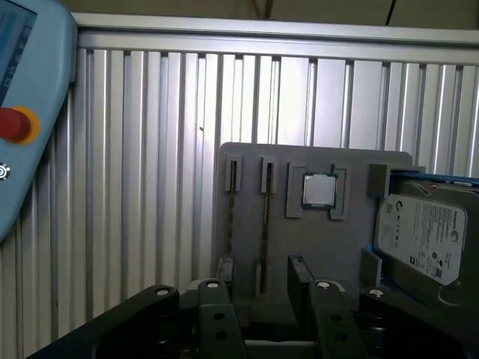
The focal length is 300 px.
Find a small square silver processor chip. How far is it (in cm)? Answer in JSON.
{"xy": [321, 191], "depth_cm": 30.5}
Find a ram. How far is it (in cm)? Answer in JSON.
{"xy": [265, 224], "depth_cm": 31.6}
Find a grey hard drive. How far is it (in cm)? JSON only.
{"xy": [419, 235], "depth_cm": 24.2}
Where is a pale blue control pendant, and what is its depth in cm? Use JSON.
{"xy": [31, 112], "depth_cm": 28.6}
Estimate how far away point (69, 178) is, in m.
0.326
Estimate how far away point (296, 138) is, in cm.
32.0
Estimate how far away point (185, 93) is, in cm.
31.8
